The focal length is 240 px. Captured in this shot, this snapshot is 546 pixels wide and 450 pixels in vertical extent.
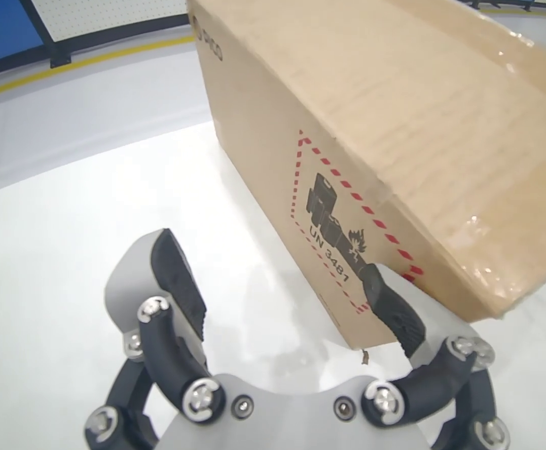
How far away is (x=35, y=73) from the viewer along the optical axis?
159.5cm

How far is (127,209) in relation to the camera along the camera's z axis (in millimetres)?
284

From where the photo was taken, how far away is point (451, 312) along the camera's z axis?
7.9 cm

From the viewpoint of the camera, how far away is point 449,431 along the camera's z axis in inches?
2.39

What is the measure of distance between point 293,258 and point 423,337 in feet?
0.586

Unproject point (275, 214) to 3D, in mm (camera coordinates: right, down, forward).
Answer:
(3, -10, 241)

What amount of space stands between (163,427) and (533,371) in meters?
0.335

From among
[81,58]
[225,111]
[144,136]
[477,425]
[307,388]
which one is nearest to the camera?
[477,425]

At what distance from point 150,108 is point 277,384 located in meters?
1.616

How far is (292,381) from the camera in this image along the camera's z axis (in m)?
0.196

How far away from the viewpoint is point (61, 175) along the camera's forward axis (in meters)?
0.307

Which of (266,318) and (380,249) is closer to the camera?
(380,249)

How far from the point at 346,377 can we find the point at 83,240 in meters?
0.296

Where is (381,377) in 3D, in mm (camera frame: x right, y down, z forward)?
(94, 134, 194)

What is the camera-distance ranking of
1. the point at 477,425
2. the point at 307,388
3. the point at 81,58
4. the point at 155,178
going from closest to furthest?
the point at 477,425 → the point at 307,388 → the point at 155,178 → the point at 81,58

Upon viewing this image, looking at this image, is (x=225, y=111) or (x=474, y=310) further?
(x=225, y=111)

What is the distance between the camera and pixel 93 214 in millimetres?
280

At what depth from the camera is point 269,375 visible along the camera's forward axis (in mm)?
198

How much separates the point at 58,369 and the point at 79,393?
30 mm

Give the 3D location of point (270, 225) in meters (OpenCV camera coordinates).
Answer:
(-0.002, 0.001, 0.274)

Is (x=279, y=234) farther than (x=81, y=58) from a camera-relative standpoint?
No

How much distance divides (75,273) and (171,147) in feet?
0.607

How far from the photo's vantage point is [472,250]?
0.075m
